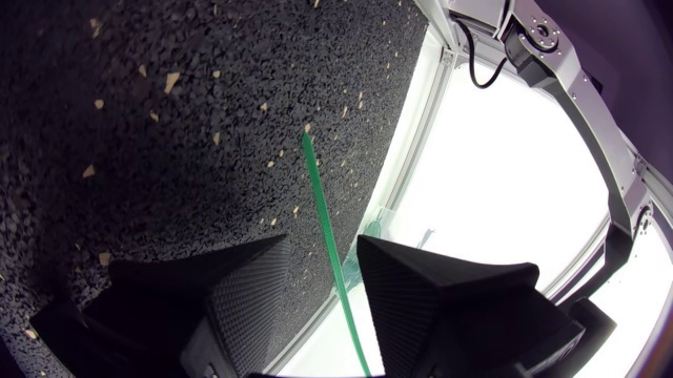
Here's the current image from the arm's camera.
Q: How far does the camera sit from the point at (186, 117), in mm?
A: 59 mm.
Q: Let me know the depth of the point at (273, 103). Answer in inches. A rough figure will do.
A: 4 in.
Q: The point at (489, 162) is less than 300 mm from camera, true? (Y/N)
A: N.
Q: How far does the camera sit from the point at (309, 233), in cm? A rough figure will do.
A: 20 cm.
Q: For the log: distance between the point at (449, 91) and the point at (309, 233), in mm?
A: 577 mm.
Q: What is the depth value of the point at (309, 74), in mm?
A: 99 mm.
